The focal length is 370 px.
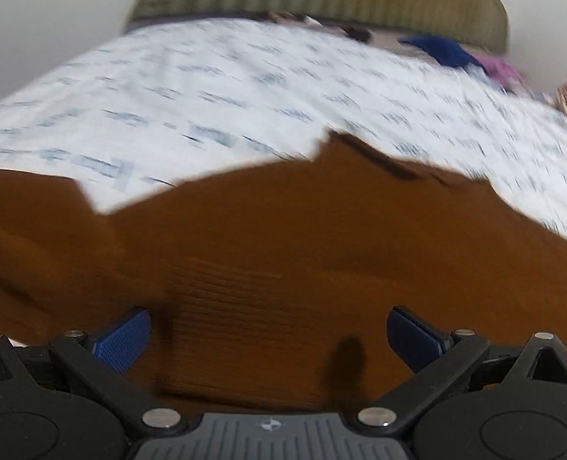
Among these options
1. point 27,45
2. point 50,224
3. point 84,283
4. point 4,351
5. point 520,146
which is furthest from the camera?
point 27,45

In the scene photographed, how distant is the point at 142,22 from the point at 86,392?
3.495ft

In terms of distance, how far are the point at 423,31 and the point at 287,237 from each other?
160.4cm

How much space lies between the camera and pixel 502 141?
42.0 centimetres

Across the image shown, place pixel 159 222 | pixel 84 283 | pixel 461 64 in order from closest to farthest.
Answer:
1. pixel 84 283
2. pixel 159 222
3. pixel 461 64

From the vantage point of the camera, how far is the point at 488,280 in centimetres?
21.8

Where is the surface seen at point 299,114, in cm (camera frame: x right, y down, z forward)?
(1.5, -10.5, 32.6)

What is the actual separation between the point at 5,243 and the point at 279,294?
0.13 metres

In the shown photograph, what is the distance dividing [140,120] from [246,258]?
155mm

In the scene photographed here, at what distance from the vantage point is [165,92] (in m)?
0.31

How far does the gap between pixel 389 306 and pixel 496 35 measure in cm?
224.7

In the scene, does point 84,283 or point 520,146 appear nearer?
point 84,283

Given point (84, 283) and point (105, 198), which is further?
point (105, 198)

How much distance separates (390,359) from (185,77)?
1.049ft

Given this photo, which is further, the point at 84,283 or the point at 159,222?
the point at 159,222

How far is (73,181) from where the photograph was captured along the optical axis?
0.19m

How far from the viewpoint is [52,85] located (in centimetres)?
34.6

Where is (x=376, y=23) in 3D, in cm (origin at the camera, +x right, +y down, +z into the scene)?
(36.7, -79.9, 124.1)

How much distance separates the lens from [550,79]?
1651 millimetres

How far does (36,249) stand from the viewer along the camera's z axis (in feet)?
0.47

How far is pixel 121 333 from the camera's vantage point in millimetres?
109

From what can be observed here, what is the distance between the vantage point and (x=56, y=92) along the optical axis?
329 millimetres

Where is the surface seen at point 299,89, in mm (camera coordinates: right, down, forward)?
(18, -146, 366)
